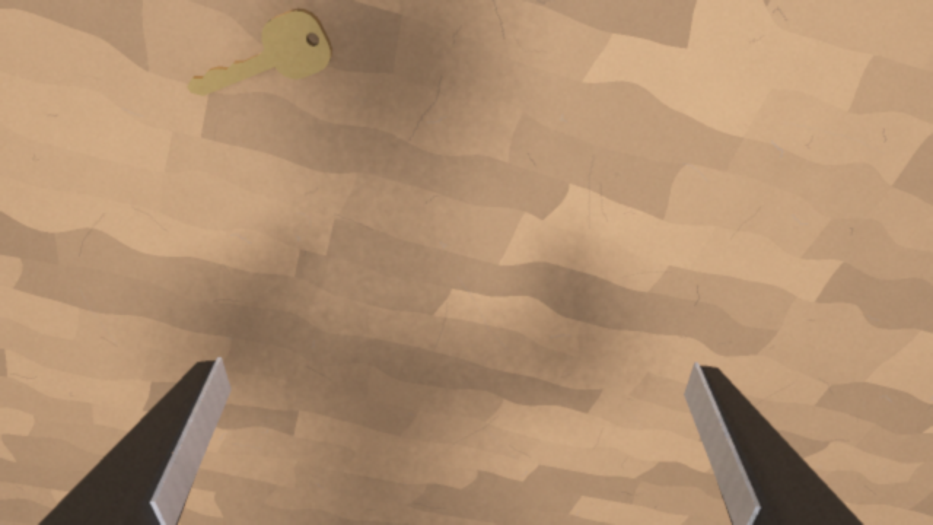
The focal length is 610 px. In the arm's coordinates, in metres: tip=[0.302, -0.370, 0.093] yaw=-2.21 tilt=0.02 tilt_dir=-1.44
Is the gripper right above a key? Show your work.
Key: pixel (277, 53)
Going straight down, the gripper lands at: (456, 119)
Gap right in the picture ≈ -0.054 m
Gap up in the picture ≈ 0.022 m
Picture right, in the arm's axes = (cos(yaw), sin(yaw)) = (cos(-2.21), sin(-2.21)) = (-0.597, -0.803)
Picture up, in the arm's axes = (-sin(yaw), cos(yaw)) = (0.803, -0.597)
Move = gap right × picture right + gap up × picture up = -0.054 × (-0.597, -0.803) + 0.022 × (0.803, -0.597) = (0.050, 0.030) m
New position = tip + move = (0.302, -0.370) + (0.050, 0.030) = (0.352, -0.340) m
Length of the move = √(0.050² + 0.030²) = 0.058 m
Lined up (within 0.02 m)? 0.058 ≥ 0.02, so no
